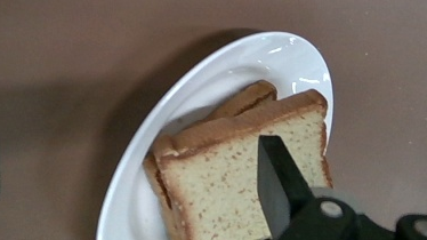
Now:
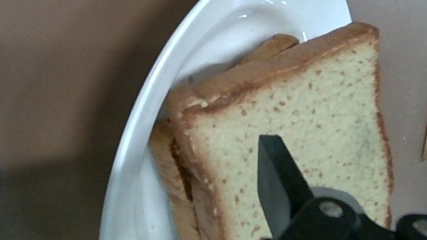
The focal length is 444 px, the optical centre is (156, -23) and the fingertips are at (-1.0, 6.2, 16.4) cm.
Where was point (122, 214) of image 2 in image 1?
[119, 218]
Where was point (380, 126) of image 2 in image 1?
[324, 170]
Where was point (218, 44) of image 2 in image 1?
[207, 92]
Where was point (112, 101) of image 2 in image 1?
[121, 126]
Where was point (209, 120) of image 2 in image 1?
[180, 164]
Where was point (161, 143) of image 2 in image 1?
[150, 170]
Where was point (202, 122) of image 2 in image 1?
[174, 165]
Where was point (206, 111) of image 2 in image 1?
[177, 158]
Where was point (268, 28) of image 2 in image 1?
[253, 77]
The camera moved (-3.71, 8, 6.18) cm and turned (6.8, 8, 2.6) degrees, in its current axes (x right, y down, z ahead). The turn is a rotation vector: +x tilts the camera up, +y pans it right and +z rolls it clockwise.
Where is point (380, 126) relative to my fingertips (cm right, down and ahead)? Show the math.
Same point in image 1: (324, 170)
Lens distortion: small
Without the rotation = (324, 170) rotated by (-6.8, -8, -2.6) degrees = (274, 219)
Disparity in x = 274 - 380 = -106 px
Pixels from centre = 274 - 156 = 118 px
Depth = (focal length * move right - pixels from centre * move ahead) / disparity = (444 * (-3.71) - 118 * 6.18) / (-106) = (-1647.24 - 729.24) / (-106) = -2376.48 / (-106) = 22.4 cm
Right of the camera ~ 11.4 cm
Down from the camera ~ 7.6 cm
From the fingertips = (right, down, depth) - fingertips = (11.4, 7.6, 22.4) - (-1.0, 6.2, 16.4) = (12.4, 1.4, 6.0) cm
Between the fingers? no
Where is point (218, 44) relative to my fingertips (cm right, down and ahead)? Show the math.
Same point in image 1: (207, 92)
Lens distortion: small
Without the rotation = (207, 92) rotated by (-6.8, -8, -2.6) degrees = (152, 148)
Disparity in y = 148 - 44 = 104 px
Pixels from centre = 148 - (-23) = 171 px
Depth = (focal length * move down - pixels from centre * move ahead) / disparity = (444 * 8 - 171 * 6.18) / 104 = (3552 - 1056.78) / 104 = 2495.22 / 104 = 24.0 cm
Right of the camera = (x - centre x) * depth / focal length = (218 - 156) * 24.0 / 444 = 3.4 cm
Down from the camera = (y - centre y) * depth / focal length = (44 - (-23)) * 24.0 / 444 = 3.6 cm
From the fingertips = (right, down, depth) - fingertips = (3.4, 3.6, 24.0) - (-1.0, 6.2, 16.4) = (4.4, -2.6, 7.6) cm
Between the fingers? no
